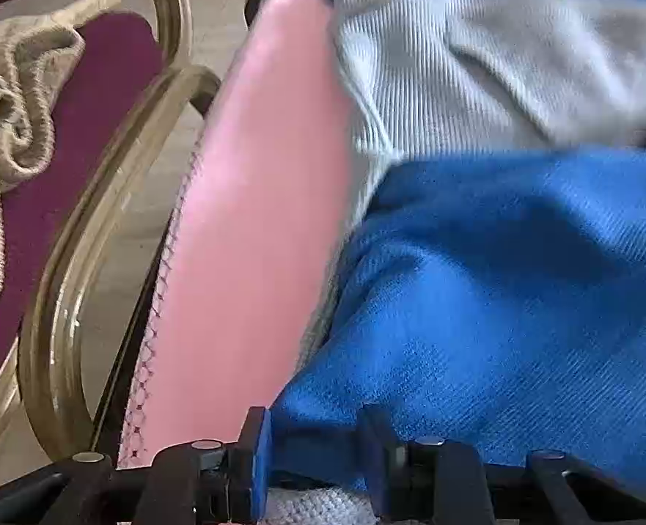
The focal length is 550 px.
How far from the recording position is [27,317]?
8.90 inches

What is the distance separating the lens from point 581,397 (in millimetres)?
158

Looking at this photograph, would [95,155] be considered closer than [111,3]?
Yes

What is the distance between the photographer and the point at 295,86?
33.9 centimetres

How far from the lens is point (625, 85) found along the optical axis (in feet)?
0.988

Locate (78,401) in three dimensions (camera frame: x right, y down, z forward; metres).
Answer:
(-0.114, 0.064, 0.233)

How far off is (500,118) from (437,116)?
0.117 ft

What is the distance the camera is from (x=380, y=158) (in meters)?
0.233

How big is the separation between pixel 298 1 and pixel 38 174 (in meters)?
0.280

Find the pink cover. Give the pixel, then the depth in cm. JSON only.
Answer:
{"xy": [279, 184], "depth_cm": 27.9}

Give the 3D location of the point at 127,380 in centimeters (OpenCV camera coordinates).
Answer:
(-8.7, 5.2, 23.0)

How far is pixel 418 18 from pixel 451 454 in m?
0.340

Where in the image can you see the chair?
(74, 83)

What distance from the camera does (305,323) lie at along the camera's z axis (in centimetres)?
22.0

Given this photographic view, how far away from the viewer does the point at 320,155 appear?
291mm

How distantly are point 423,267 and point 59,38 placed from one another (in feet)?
0.719

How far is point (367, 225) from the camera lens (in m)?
0.209

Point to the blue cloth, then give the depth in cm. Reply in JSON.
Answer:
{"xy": [602, 317], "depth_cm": 17.2}

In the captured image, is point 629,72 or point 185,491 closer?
point 185,491

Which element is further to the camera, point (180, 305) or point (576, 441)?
point (180, 305)
